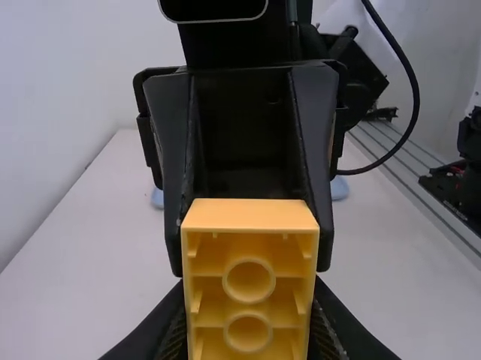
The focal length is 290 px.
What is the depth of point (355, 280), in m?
0.394
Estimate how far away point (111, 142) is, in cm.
82.2
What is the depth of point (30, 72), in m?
0.532
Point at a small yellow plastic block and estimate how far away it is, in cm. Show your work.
Pixel: (249, 250)
Endpoints: (184, 279), (314, 279)
Apparent span = 314 - 184 = 130 px
True span: about 3.2 cm
Distance from the camera = focal length * true span / apparent span = 290 * 3.2 / 130 = 7.1 cm
